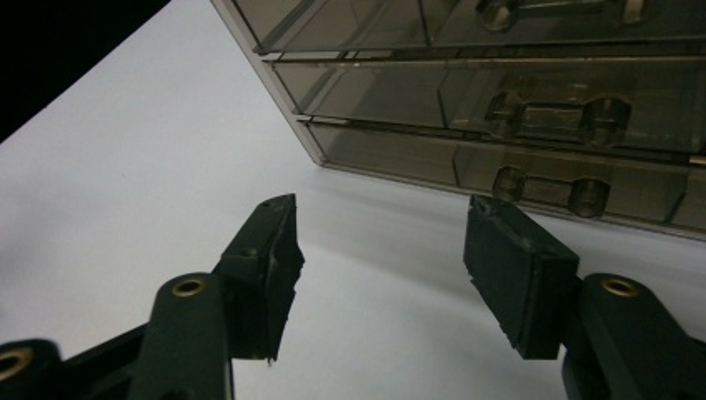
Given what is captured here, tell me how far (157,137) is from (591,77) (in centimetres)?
30.1

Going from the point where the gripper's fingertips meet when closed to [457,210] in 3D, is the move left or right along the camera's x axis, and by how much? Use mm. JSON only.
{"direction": "right", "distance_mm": 36}

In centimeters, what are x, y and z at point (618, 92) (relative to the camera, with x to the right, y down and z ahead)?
(6.7, -2.7, 9.1)

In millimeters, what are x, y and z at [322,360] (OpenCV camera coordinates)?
(-12, 61, 138)

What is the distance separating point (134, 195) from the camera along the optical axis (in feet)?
0.834

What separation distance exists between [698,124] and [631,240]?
4.9cm

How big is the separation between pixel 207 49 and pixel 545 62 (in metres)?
0.364

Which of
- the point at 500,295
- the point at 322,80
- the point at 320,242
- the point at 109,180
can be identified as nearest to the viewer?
the point at 500,295

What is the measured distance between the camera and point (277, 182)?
208 millimetres

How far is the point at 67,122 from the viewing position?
0.390m

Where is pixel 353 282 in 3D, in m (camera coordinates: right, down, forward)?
(0.001, 0.035, 0.153)

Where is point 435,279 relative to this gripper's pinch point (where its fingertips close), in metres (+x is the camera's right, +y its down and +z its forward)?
(0.023, 0.025, 0.029)

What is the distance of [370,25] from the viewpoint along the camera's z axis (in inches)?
4.41

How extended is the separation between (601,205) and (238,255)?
0.111 m

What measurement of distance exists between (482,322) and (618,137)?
0.235 feet

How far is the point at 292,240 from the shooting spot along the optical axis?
0.289 feet

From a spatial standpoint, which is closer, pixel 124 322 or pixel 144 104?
pixel 124 322

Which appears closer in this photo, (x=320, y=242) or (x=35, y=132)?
(x=320, y=242)

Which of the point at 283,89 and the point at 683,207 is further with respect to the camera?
the point at 283,89

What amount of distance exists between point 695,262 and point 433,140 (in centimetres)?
9.2

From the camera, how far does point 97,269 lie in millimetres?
220

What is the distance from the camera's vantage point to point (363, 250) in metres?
0.160

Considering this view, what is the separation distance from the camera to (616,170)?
110 mm

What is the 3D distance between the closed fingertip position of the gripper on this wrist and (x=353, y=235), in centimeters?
5.6

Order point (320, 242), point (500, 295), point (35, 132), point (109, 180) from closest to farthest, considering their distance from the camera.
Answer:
point (500, 295)
point (320, 242)
point (109, 180)
point (35, 132)

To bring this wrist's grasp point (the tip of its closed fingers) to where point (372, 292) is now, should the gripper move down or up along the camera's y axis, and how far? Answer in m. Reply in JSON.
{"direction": "down", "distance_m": 0.031}

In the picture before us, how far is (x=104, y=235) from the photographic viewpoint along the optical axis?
0.238m
